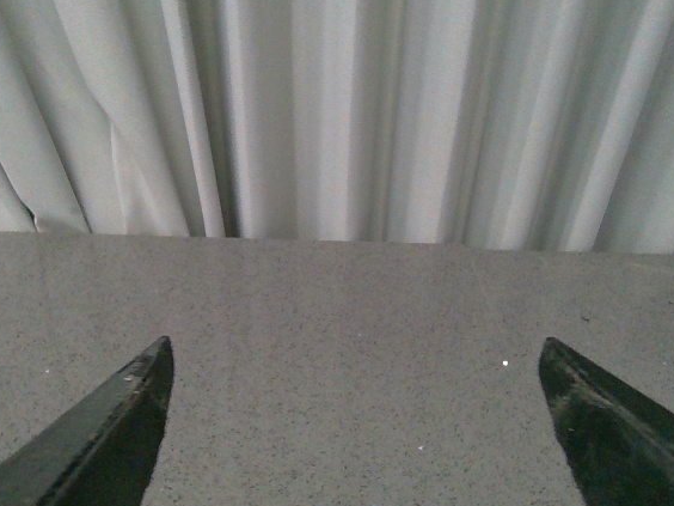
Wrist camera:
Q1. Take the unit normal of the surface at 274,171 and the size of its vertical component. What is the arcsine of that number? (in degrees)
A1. 2

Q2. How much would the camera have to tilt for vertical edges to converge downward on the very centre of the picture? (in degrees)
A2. 59

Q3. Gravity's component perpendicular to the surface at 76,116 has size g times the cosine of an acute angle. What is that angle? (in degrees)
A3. 87

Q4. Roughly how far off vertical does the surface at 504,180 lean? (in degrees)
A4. 3

